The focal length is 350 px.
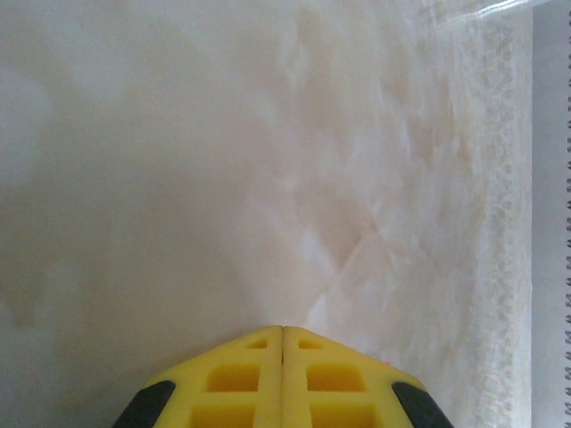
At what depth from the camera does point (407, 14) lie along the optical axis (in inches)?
6.56

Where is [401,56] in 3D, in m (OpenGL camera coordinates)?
(0.057, 0.075, -0.162)

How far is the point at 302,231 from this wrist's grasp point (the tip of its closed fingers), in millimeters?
35

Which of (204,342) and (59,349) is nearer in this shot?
(59,349)

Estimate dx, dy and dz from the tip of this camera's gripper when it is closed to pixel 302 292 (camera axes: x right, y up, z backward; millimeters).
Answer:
(7, 10, -18)

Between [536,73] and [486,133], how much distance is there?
0.36 meters

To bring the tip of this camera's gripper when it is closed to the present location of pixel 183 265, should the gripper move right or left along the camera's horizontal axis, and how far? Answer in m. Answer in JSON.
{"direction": "left", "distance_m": 0.023}

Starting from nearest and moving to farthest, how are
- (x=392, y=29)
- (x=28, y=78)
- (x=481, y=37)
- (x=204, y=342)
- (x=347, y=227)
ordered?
(x=28, y=78), (x=204, y=342), (x=347, y=227), (x=392, y=29), (x=481, y=37)

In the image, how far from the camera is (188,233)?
0.08m

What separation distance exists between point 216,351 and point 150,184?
3.9 cm

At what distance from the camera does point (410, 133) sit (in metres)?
0.17

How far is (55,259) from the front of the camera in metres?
0.06

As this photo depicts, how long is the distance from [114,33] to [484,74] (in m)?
0.30

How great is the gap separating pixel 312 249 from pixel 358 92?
0.211ft

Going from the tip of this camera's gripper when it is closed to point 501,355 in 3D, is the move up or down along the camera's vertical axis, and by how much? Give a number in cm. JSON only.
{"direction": "down", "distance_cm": 10.6}

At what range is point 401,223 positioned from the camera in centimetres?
16.6

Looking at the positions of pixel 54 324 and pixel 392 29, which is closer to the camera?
pixel 54 324

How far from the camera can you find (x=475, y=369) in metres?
0.27

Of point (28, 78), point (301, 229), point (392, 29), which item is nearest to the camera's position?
point (28, 78)

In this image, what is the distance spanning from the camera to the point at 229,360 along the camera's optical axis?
7.2cm

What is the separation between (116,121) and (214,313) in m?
0.05

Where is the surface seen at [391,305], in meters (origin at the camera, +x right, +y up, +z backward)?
(0.051, -0.040, -0.160)

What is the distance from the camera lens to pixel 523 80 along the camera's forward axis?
0.42 metres

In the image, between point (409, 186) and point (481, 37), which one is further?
point (481, 37)

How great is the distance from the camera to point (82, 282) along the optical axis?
64 mm

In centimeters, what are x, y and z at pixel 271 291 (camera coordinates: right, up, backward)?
(-0.2, -2.1, -10.1)

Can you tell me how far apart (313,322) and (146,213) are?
6.8cm
